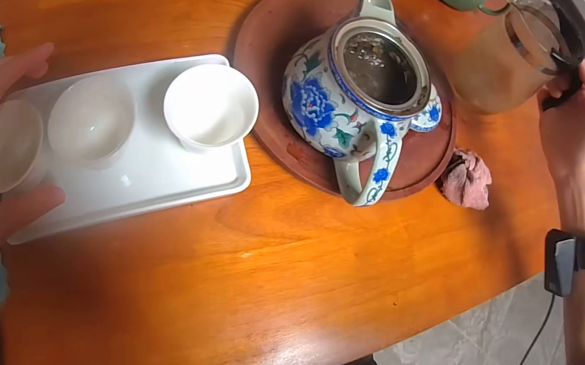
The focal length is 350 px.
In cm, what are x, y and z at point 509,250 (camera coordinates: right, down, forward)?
(27.2, 8.2, 36.9)

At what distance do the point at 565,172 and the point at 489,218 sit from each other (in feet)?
0.393

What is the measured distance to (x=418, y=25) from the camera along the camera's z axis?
38.6 centimetres

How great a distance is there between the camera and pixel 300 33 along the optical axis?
31.8cm

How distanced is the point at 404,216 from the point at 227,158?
17.9 cm

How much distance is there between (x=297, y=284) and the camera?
0.907ft

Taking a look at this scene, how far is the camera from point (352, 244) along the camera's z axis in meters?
0.302

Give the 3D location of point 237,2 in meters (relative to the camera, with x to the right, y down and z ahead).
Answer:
(-0.061, -0.185, 0.320)

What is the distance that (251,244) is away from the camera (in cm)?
27.2

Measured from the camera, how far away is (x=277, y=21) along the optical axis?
309 mm

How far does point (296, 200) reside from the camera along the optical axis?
294mm

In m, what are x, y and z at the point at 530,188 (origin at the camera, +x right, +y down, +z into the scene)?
(0.341, 0.000, 0.417)

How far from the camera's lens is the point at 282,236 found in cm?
28.3

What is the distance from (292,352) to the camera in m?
0.256
